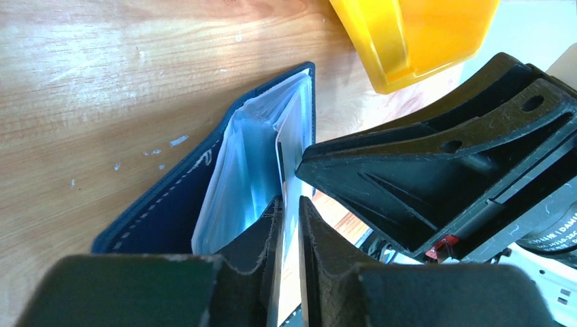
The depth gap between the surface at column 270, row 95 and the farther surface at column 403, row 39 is 24 millimeters.
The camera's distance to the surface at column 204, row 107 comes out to 132 millimeters.
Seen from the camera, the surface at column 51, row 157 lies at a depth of 93 millimeters.
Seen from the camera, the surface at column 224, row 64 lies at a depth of 133 millimeters.
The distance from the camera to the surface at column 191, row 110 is 127 millimeters.
